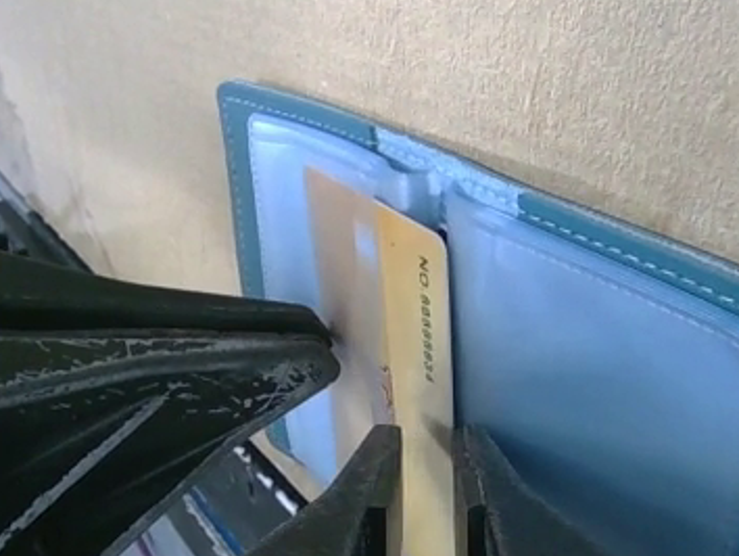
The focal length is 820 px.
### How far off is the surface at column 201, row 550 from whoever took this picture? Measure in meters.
0.38 meters

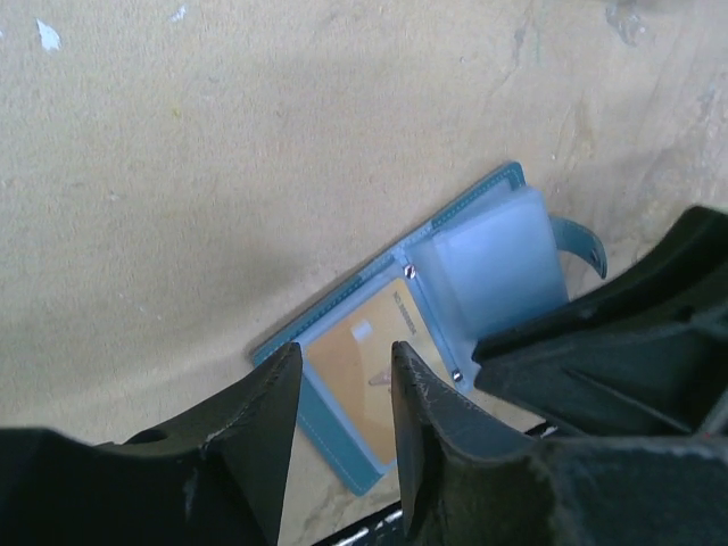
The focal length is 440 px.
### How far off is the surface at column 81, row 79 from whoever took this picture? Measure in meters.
0.13 meters

